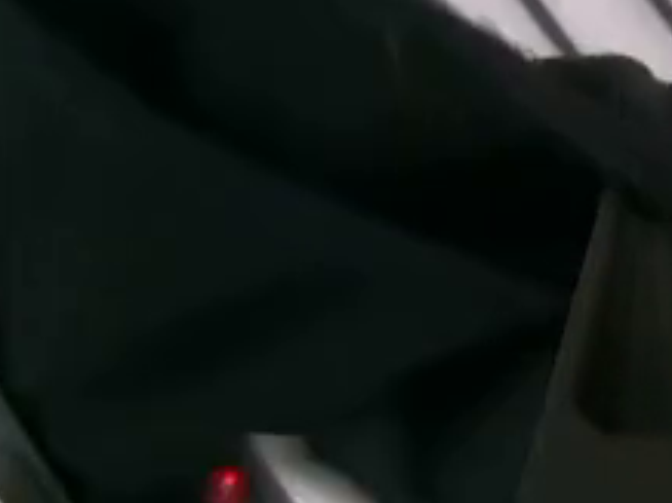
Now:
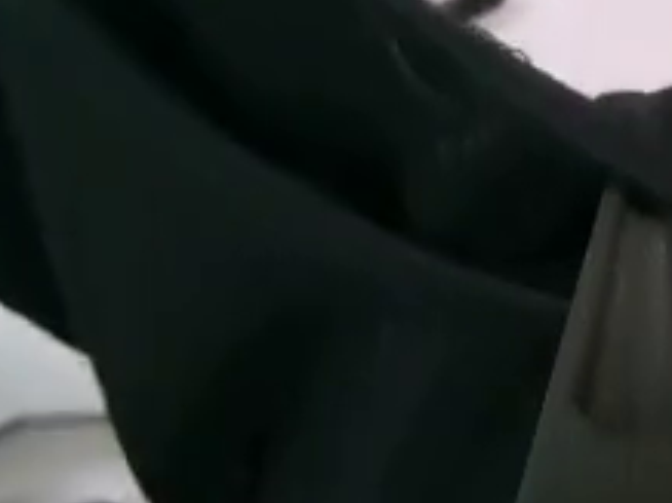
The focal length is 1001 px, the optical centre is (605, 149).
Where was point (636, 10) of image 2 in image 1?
out of view
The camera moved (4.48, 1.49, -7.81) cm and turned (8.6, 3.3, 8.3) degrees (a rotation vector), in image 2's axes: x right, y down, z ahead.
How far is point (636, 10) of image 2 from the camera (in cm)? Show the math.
In image 1: out of view, so can't triangulate
Depth by eye ≈ 150.3 cm
